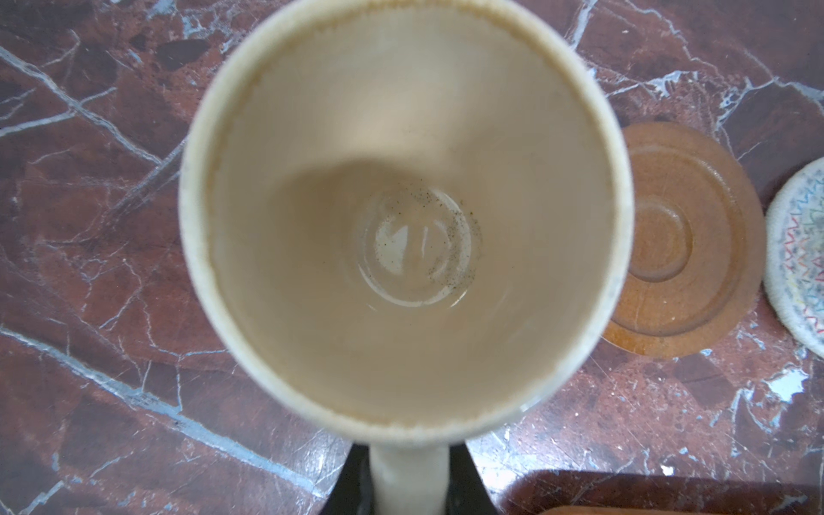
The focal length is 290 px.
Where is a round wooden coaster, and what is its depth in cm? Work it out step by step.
Pixel: (696, 265)
Edges: (678, 356), (700, 133)
Apparent size = √((700 - 678)² + (356 - 133)²) = 224 px
True size ≈ 10.6 cm
Depth = focal length × true size / apparent size = 290 × 10.6 / 224 = 13.7 cm
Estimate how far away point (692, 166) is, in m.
0.148
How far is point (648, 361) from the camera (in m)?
0.153
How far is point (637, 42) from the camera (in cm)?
15.9
